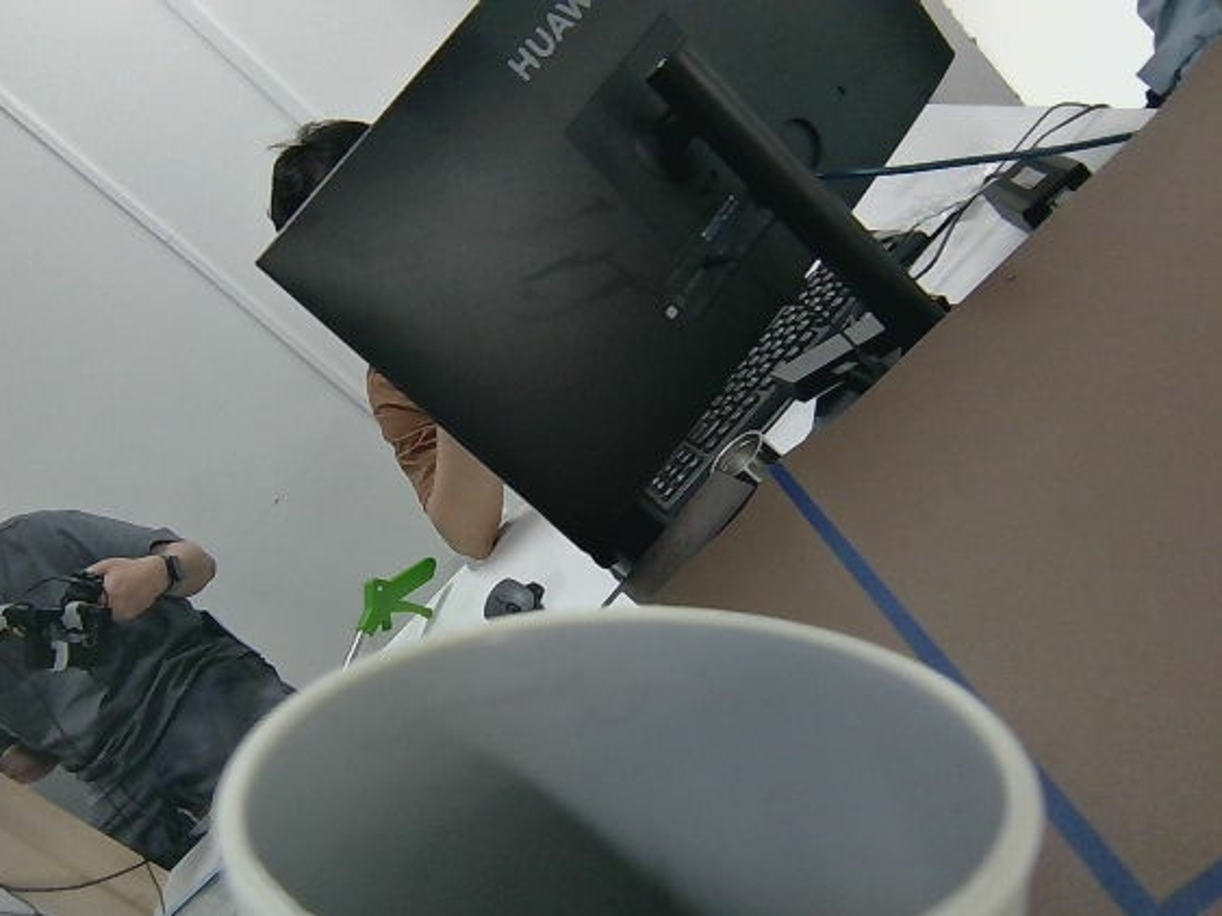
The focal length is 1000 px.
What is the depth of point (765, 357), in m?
1.011
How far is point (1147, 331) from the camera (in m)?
0.489
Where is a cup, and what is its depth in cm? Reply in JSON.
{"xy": [515, 830], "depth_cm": 15.1}
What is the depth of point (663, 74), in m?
0.657
